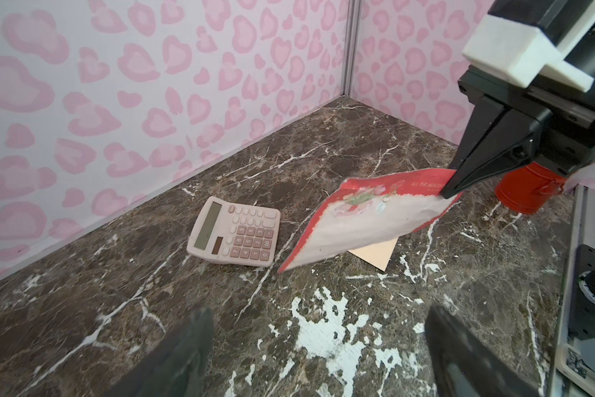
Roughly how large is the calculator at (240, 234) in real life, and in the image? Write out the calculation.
Real span ~ 14.8 cm
Edge pixels: (194, 225), (276, 242)
Span in pixels = sqrt((276 - 194)**2 + (242 - 225)**2) = 84 px
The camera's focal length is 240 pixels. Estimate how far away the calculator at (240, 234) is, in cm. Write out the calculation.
Depth = focal length * real span / span in pixels = 240 * 14.8 / 84 = 42.3 cm
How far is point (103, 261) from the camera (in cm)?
42.5
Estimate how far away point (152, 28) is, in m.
0.44
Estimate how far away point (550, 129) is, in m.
0.18
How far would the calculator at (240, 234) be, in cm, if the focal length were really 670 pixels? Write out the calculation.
Depth = focal length * real span / span in pixels = 670 * 14.8 / 84 = 118.0 cm
